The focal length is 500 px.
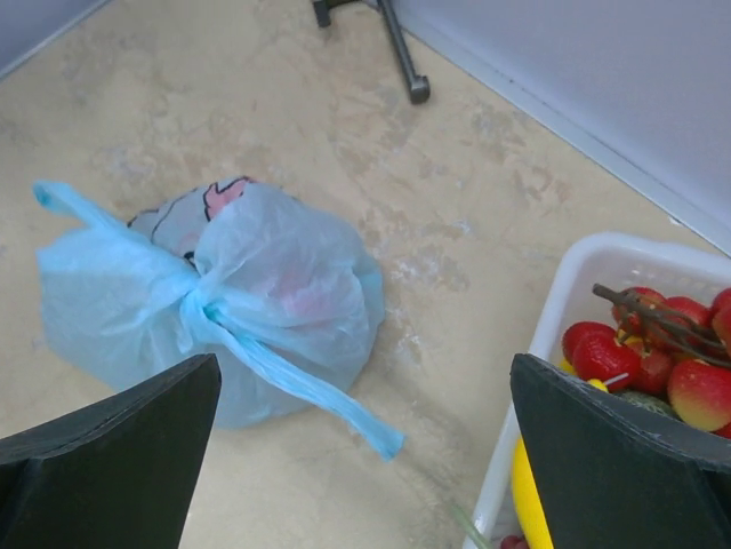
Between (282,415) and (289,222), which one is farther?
(282,415)

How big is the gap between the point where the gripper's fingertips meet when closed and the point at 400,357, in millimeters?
302

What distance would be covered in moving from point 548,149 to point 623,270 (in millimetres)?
188

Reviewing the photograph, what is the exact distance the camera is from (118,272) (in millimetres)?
366

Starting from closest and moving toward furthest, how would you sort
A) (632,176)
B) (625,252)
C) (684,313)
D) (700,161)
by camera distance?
(684,313), (625,252), (700,161), (632,176)

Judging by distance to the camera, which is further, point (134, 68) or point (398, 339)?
point (134, 68)

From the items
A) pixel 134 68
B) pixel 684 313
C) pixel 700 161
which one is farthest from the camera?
pixel 134 68

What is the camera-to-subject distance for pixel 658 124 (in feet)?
1.423

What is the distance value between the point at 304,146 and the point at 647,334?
376 millimetres

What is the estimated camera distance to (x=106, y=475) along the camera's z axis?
84mm

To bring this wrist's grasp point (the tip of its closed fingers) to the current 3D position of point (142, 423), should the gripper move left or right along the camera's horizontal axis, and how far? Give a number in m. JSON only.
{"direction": "left", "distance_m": 0.044}

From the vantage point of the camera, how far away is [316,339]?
37.5 centimetres

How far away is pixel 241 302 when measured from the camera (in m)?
0.348

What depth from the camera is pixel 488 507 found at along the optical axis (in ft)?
0.981

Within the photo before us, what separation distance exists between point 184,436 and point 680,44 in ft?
1.413

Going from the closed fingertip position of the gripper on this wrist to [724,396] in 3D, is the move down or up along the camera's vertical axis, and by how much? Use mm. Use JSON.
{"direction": "down", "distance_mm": 41}

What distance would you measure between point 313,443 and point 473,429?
0.452ft

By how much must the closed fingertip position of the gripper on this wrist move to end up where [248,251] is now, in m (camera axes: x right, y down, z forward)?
(-0.081, -0.044, 0.199)

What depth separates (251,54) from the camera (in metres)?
0.592

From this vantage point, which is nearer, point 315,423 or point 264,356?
point 264,356

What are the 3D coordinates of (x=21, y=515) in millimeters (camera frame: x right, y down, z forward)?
(-45, 31, 64)

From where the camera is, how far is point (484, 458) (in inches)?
16.03

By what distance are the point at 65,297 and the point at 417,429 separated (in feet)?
0.981

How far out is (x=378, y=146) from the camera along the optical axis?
52.6 centimetres

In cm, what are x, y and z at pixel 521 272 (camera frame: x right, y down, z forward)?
(14.5, -0.1, 45.9)

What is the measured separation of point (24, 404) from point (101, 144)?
0.956 ft

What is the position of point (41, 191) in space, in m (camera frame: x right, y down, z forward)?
(-0.272, -0.069, 0.417)
